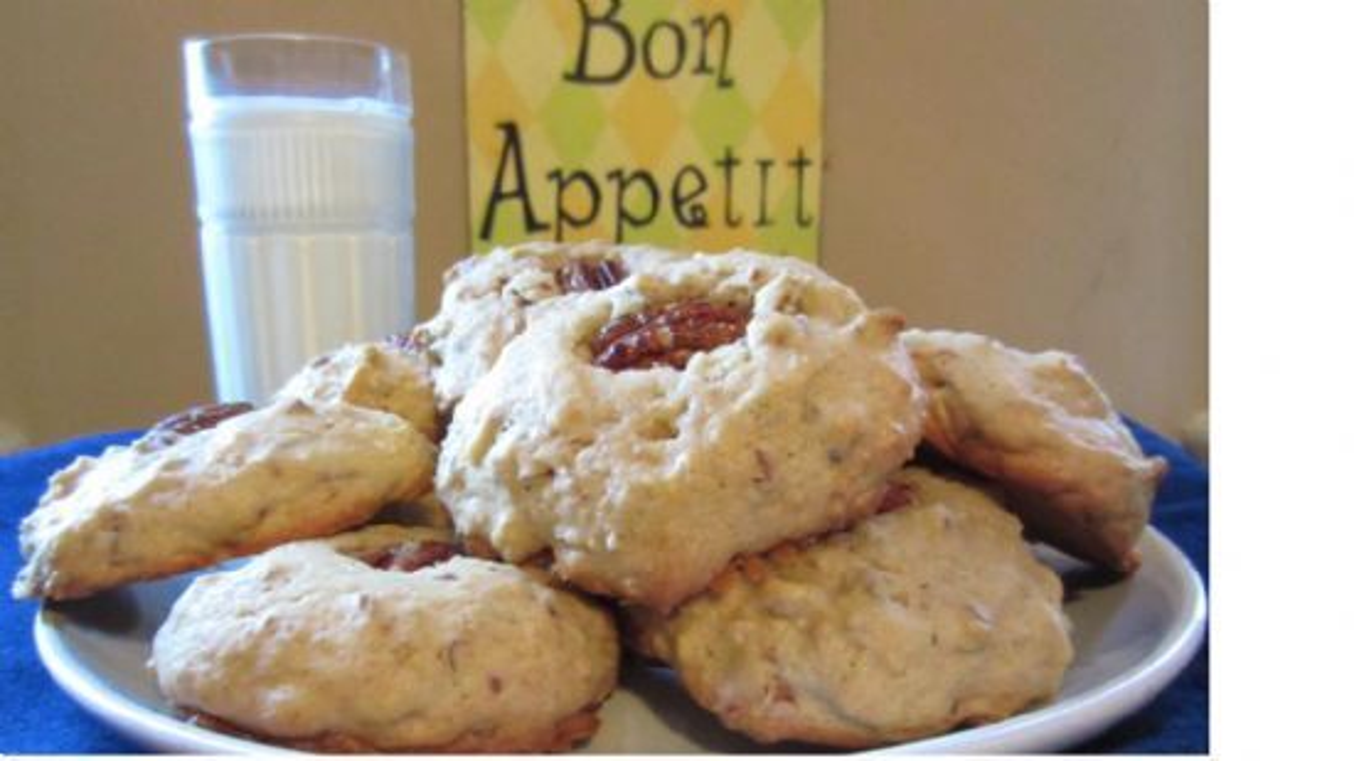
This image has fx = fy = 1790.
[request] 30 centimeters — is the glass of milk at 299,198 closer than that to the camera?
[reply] No
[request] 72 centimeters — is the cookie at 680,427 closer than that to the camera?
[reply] Yes
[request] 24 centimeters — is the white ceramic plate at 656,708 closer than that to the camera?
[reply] No
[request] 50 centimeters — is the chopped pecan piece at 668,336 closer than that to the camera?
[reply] Yes
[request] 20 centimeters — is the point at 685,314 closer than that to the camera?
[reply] No
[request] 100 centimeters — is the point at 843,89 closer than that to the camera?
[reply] Yes
